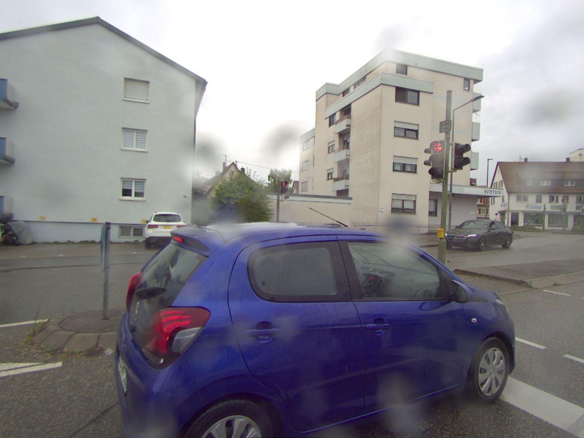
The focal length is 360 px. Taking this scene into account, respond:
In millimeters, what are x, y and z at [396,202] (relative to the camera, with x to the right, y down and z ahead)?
(8758, -1329, 30144)

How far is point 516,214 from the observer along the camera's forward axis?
67.9 metres

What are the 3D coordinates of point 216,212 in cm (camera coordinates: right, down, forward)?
(-382, -29, 1824)

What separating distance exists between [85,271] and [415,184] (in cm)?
2500

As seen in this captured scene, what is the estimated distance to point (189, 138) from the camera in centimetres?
2069

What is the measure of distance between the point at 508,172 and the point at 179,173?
230 feet

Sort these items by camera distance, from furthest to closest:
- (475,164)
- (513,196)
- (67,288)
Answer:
1. (513,196)
2. (475,164)
3. (67,288)

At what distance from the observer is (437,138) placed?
7.90m

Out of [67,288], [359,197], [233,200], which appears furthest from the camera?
[359,197]

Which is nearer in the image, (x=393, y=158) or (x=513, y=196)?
(x=393, y=158)

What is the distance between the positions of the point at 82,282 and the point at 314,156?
2844cm

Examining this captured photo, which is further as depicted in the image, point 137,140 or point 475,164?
point 475,164

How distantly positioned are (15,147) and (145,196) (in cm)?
642

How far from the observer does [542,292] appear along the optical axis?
7.41 metres

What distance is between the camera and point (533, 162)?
7139 centimetres

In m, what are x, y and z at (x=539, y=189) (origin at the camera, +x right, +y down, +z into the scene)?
(46.05, -5.26, 67.19)

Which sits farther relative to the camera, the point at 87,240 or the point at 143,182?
the point at 143,182

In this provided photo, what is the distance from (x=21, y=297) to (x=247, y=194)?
1235 cm

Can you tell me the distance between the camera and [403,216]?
1188 inches

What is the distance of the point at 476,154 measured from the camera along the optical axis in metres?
35.1

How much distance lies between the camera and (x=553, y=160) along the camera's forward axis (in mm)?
71046

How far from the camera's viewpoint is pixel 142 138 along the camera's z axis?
20.1 m

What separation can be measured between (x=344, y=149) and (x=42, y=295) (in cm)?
2572
